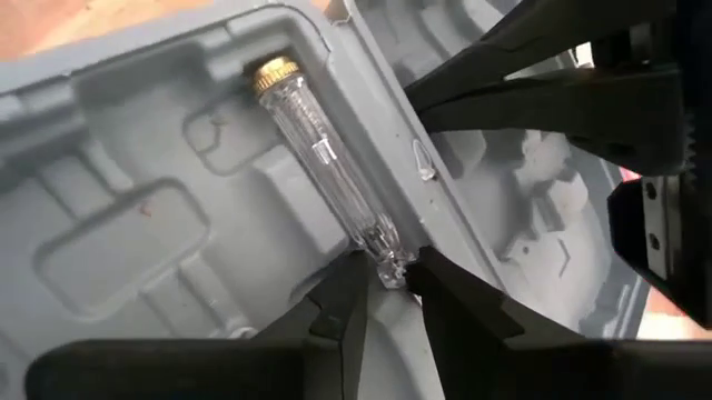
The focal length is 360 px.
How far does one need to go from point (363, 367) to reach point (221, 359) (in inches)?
3.04

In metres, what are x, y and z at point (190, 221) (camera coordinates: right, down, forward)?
(-0.040, 0.005, 0.086)

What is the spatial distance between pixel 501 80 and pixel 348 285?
0.233ft

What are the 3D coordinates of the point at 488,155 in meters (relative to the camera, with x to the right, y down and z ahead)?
(0.055, -0.020, 0.152)

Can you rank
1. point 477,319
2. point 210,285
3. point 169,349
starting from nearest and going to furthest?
1. point 169,349
2. point 477,319
3. point 210,285

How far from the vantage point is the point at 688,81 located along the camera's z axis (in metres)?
0.084

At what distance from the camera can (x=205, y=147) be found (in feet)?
0.294

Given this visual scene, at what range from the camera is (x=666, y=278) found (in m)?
0.104

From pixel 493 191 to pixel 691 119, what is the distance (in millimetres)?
72

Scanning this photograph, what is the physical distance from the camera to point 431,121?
0.112 m

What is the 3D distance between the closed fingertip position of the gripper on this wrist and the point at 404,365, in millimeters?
31

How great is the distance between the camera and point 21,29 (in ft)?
0.263

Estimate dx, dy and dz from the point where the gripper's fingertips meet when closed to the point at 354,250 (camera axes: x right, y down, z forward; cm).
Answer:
(-1.1, -0.4, -0.3)

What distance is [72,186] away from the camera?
7.4 centimetres

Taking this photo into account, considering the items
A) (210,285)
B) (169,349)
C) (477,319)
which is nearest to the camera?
(169,349)

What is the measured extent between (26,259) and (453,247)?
0.323 feet

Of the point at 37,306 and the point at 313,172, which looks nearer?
the point at 37,306

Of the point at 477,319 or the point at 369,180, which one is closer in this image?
the point at 477,319

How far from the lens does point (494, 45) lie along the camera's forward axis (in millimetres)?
96

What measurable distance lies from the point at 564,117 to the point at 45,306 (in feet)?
0.415

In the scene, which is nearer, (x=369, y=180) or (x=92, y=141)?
(x=92, y=141)

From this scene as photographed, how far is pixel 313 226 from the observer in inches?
3.97

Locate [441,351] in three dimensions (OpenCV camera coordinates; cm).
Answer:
(2.0, 3.5, 8.5)

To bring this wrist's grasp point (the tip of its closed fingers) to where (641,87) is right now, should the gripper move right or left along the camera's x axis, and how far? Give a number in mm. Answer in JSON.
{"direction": "right", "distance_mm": 57}

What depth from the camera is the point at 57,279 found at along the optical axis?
72mm

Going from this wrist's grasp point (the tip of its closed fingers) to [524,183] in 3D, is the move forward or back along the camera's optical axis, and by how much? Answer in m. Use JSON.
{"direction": "forward", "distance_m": 0.053}
